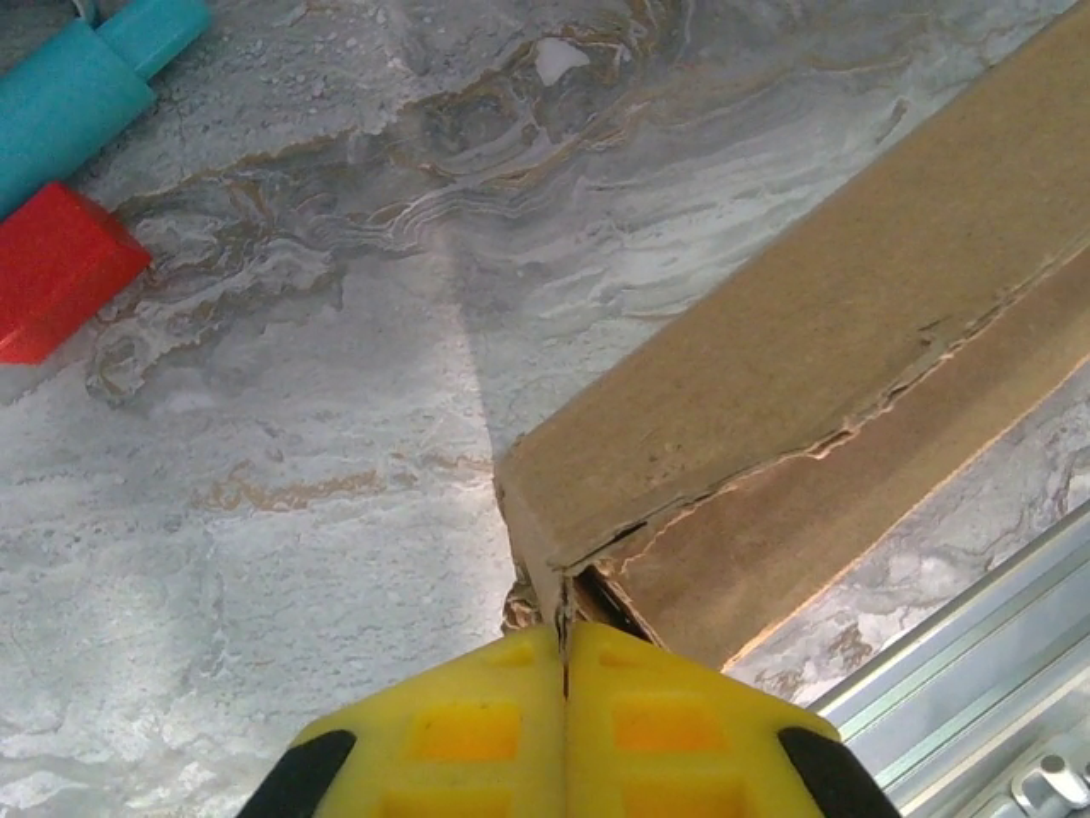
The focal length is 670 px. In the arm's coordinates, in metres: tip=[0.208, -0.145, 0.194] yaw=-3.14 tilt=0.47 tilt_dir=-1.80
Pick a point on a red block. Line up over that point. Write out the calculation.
Red block: at (70, 256)
Where the gripper would land: (512, 501)
Offset right in the picture ~ -0.152 m
Offset up in the picture ~ 0.089 m
Picture right, in the arm's axes = (cos(yaw), sin(yaw)) = (cos(-3.14), sin(-3.14)) = (-1.000, -0.002)
Picture up, in the arm's axes = (-sin(yaw), cos(yaw)) = (0.002, -1.000)
Move = offset right * picture right + offset up * picture up = -0.152 * (-1.000, -0.002) + 0.089 * (0.002, -1.000) = (0.152, -0.089) m
New position = tip + move = (0.208, -0.145) + (0.152, -0.089) = (0.360, -0.234) m
Length of the move = sqrt(0.152**2 + (-0.089)**2) = 0.176 m
Lined up to begin with (within 0.02 m)? 0.176 >= 0.02, so no
